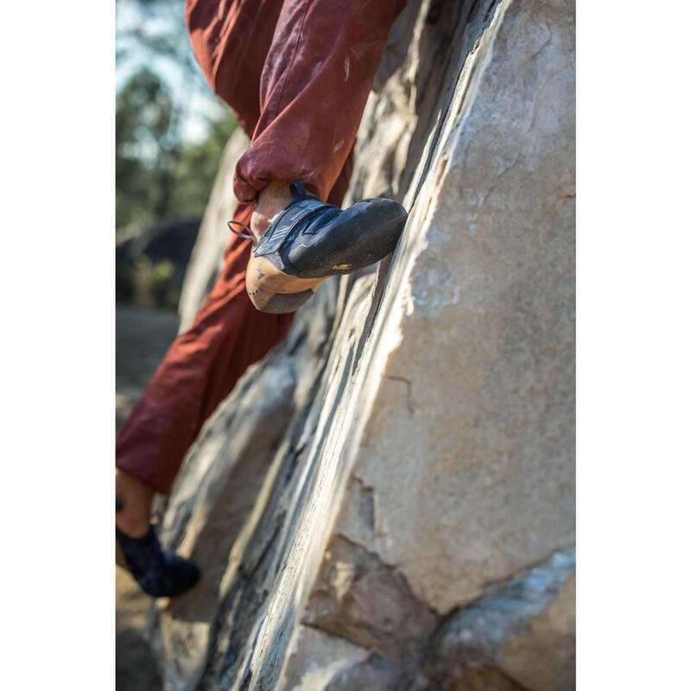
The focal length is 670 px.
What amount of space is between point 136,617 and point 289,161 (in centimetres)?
163

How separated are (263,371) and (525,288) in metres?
1.38

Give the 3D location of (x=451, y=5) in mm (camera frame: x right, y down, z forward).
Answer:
(207, -666, 1317)

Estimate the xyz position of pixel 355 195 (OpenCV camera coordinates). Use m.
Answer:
(0.03, -0.42, 1.90)

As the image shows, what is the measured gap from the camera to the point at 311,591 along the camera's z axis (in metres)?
0.84

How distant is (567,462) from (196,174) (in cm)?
1408

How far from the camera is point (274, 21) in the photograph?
4.25 feet

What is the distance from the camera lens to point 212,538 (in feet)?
6.20

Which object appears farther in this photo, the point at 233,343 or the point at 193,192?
the point at 193,192

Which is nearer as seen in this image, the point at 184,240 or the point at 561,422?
the point at 561,422

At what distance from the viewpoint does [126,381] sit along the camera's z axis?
13.0 feet

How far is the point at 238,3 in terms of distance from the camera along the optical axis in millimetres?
1312

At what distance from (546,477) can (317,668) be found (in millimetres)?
367

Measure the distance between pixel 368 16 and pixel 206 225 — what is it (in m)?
2.57

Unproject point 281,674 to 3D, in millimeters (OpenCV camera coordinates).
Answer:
(-80, 408, 836)

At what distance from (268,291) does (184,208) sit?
16.0m

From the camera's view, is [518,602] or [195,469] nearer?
[518,602]

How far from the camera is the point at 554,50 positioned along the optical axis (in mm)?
920

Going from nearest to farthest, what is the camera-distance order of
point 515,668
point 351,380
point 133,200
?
point 515,668
point 351,380
point 133,200

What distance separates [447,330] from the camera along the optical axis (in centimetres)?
85

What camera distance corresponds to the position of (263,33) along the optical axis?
1303 millimetres

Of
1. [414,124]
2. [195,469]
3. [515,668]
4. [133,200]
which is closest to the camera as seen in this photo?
[515,668]

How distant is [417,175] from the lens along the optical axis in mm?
1167
